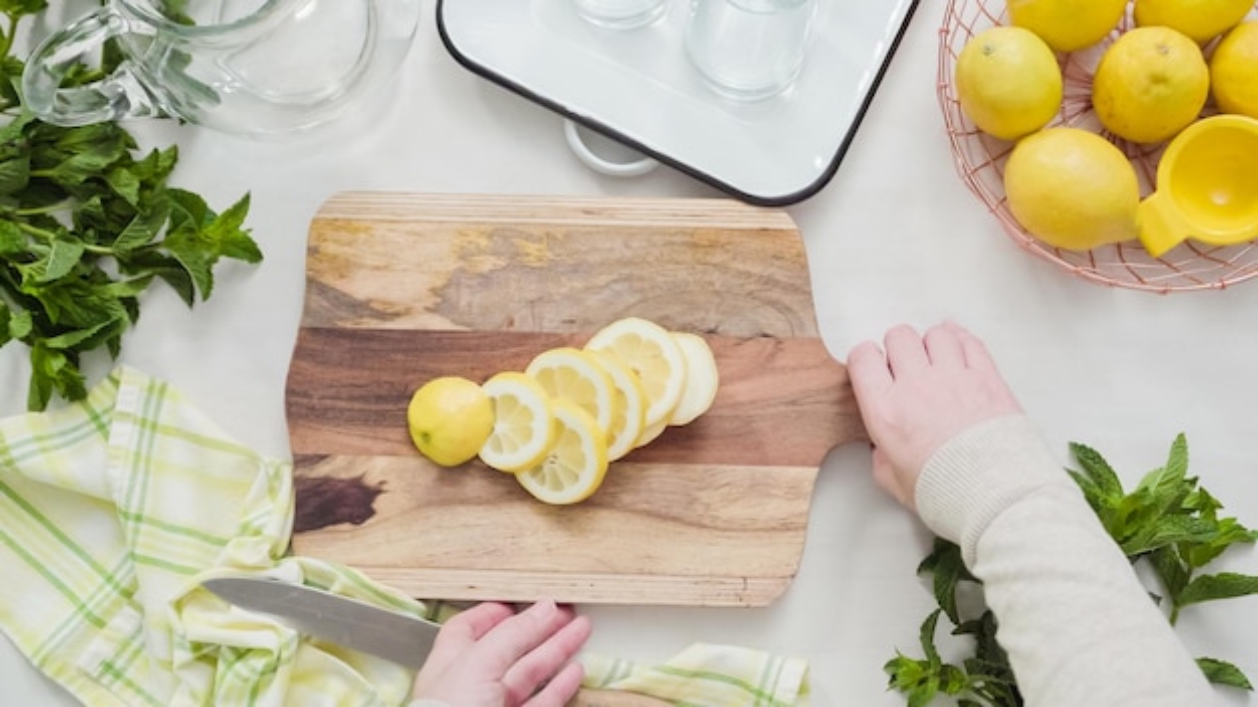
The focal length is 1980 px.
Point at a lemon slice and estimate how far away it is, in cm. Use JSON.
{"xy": [648, 362], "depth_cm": 113.1}
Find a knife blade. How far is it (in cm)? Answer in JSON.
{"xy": [332, 617], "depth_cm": 112.3}
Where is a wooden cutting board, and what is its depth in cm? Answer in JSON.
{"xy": [519, 310], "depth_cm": 116.5}
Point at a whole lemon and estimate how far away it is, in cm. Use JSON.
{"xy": [1072, 189], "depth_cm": 110.0}
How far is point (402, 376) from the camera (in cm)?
116.0
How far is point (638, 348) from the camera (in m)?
1.14
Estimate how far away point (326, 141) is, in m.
1.20
